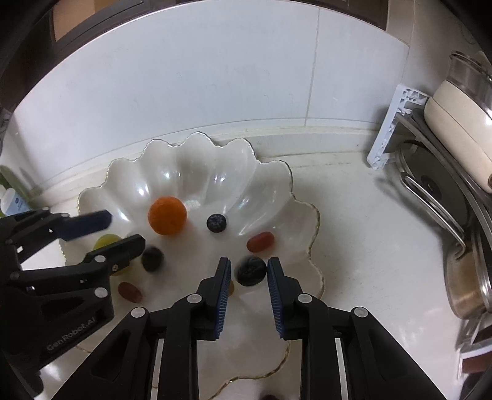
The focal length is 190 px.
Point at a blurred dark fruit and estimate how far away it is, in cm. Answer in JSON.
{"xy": [152, 259], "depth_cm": 17.7}
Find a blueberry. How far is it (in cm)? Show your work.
Position in the image: (216, 222)
Endpoints: (206, 223), (227, 223)
Span in pixels = 227 − 206 = 21 px
True span ≈ 2.3 cm
Distance = focal length × true span ÷ span in pixels = 190 × 2.3 ÷ 21 = 20.8 cm
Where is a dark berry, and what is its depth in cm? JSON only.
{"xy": [251, 271], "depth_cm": 11.7}
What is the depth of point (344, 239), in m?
0.22
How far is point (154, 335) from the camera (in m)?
0.06
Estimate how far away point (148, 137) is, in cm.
24.5
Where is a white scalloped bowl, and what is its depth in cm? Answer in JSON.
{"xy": [196, 135], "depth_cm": 22.5}
